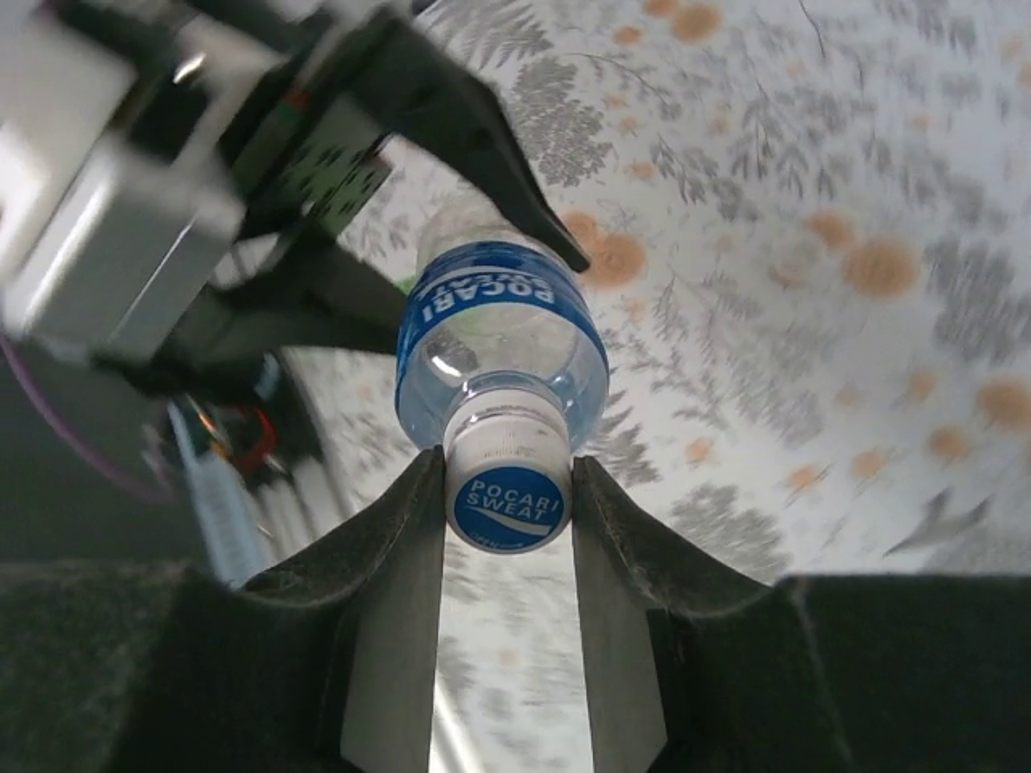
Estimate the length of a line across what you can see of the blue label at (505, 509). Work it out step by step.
True span ≈ 1.8 cm
Endpoints: (455, 509), (563, 509)
Apparent span = 563 - 455 = 108 px
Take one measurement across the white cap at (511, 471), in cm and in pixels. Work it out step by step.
True span ≈ 2.7 cm
Endpoints: (447, 471), (571, 471)
Apparent span = 571 - 447 = 124 px
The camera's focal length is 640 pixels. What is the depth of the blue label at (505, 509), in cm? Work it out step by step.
Distance from the camera = focal length · true span / apparent span = 640 · 1.8 / 108 = 10.7 cm
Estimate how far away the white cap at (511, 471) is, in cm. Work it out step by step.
Distance from the camera = focal length · true span / apparent span = 640 · 2.7 / 124 = 13.9 cm
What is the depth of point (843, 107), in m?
0.442
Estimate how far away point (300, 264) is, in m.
0.216
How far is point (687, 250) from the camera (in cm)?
44.6
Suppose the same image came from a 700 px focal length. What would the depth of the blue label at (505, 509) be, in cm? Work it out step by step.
Distance from the camera = focal length · true span / apparent span = 700 · 1.8 / 108 = 11.7 cm
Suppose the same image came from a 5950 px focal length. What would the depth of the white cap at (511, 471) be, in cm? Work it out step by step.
Distance from the camera = focal length · true span / apparent span = 5950 · 2.7 / 124 = 129.6 cm
